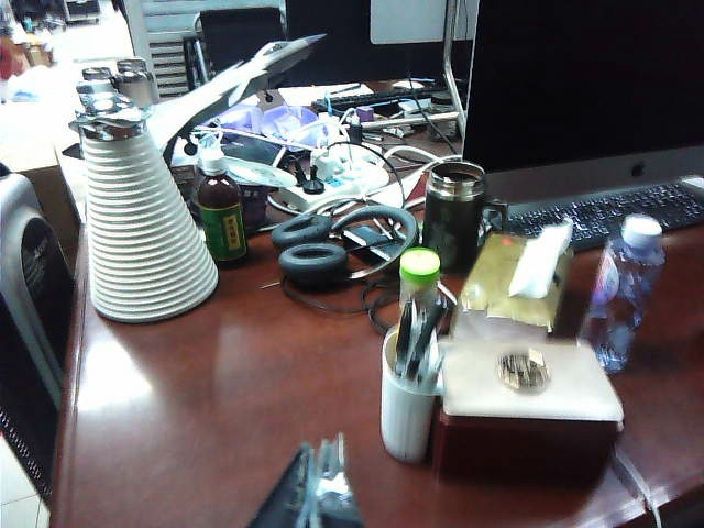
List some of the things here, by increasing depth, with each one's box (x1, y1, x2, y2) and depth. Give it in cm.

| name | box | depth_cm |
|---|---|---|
| white pen holder | [381, 327, 437, 463] | 43.3 |
| brown box white lid | [440, 340, 624, 424] | 43.9 |
| clear plastic water bottle | [580, 215, 666, 373] | 50.6 |
| green capped bottle | [399, 246, 441, 314] | 62.0 |
| black travel mug | [422, 162, 506, 273] | 67.2 |
| dark brown bottle | [197, 148, 248, 263] | 69.9 |
| black headphones | [272, 206, 418, 285] | 71.3 |
| computer monitor | [463, 0, 704, 202] | 72.2 |
| black keyboard | [508, 184, 704, 251] | 90.7 |
| computer monitor | [285, 0, 471, 86] | 112.9 |
| black keyboard | [312, 86, 442, 112] | 134.5 |
| computer monitor | [200, 8, 285, 73] | 263.1 |

